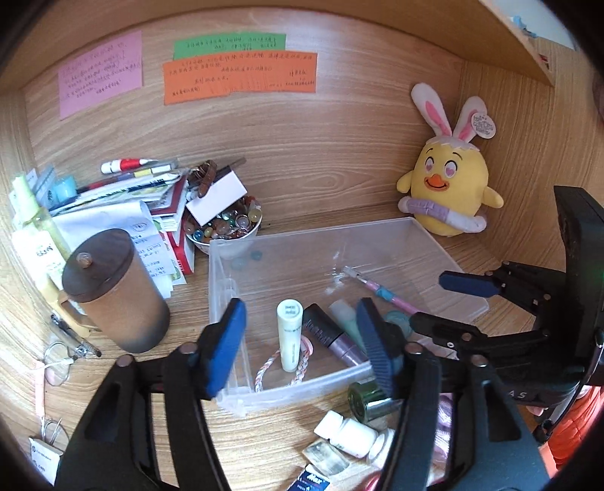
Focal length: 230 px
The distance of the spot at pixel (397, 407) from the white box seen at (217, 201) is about 0.288 meters.
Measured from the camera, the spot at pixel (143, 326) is 0.181 meters away.
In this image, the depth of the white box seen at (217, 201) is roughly 0.262 meters.
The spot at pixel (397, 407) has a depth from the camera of 0.152 meters.
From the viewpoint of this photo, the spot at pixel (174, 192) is 0.231 meters away.
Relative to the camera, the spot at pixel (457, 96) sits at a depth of 0.324 meters.
